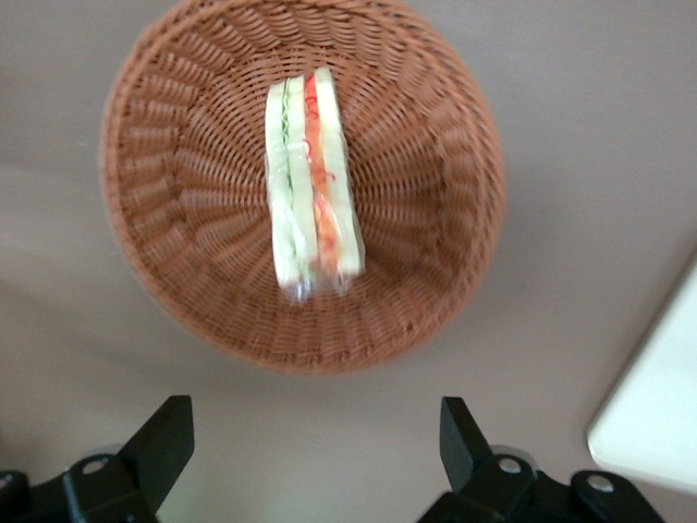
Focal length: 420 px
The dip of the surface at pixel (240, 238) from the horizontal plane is 1 deg.
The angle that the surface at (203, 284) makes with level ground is 52 deg.
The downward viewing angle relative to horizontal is 68 deg.
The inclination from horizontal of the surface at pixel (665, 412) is 2 deg.
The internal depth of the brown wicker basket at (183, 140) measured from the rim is 4.7cm.
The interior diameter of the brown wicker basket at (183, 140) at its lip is 27.7cm.
